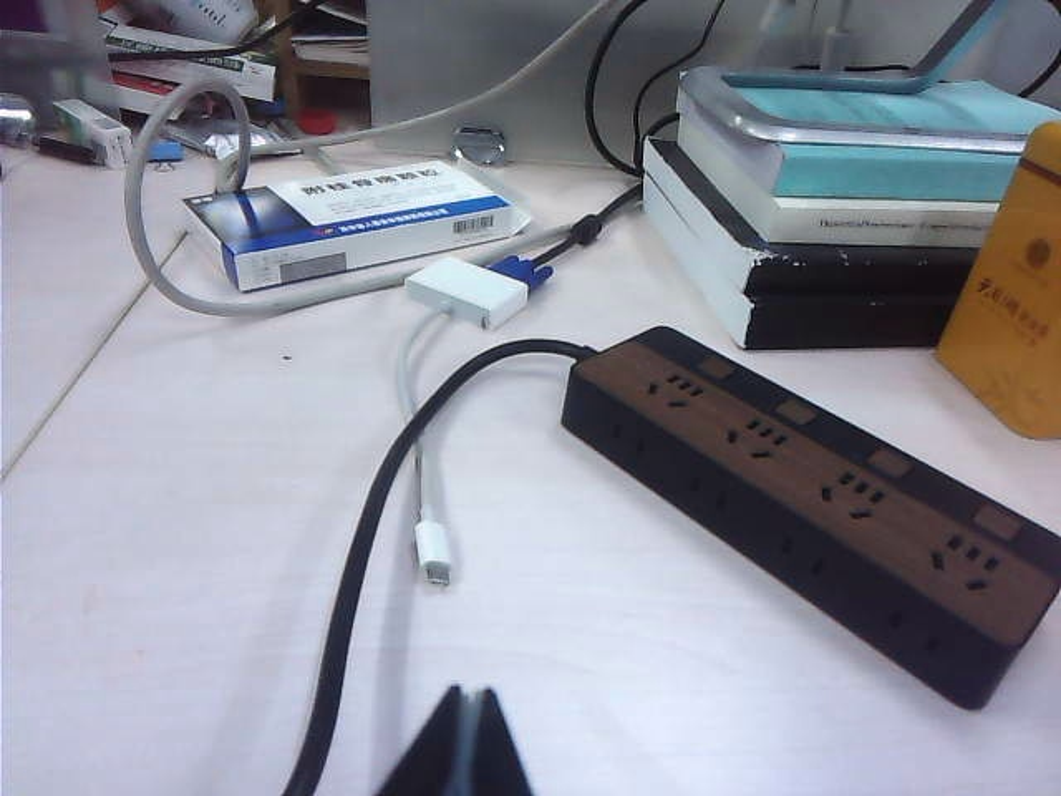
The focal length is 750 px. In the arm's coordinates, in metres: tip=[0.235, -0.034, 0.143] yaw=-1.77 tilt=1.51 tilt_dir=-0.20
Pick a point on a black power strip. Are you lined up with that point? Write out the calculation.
Black power strip: at (813, 499)
Where the gripper would land if it went straight down: below the image
Error right in the image ≈ 0.110 m
Error up in the image ≈ 0.157 m
Image right, in the arm's axes = (cos(yaw), sin(yaw)) = (cos(-1.77), sin(-1.77)) = (-0.198, -0.980)
Image up, in the arm's axes = (-sin(yaw), cos(yaw)) = (0.980, -0.198)
Move = error right × image right + error up × image up = 0.110 × (-0.198, -0.980) + 0.157 × (0.980, -0.198) = (0.132, -0.139) m
New position = tip + move = (0.235, -0.034) + (0.132, -0.139) = (0.367, -0.173) m
Length of the move = √(0.132² + (-0.139)²) = 0.192 m
Lined up (within 0.02 m)? 0.192 ≥ 0.02, so no
